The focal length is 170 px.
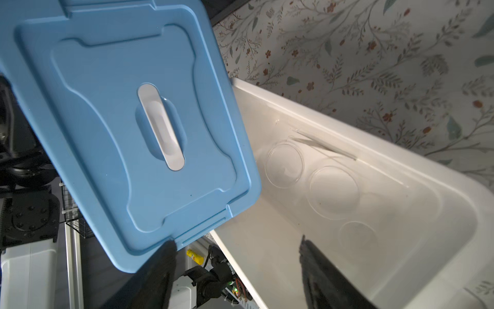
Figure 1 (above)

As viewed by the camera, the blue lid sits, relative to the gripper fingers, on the left.
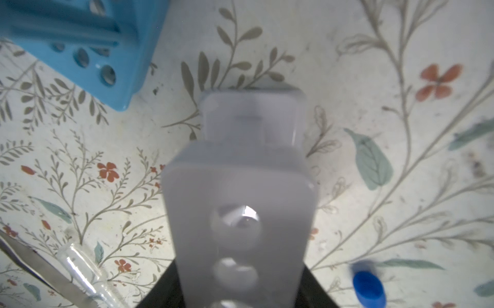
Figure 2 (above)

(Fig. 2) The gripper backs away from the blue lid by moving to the left.
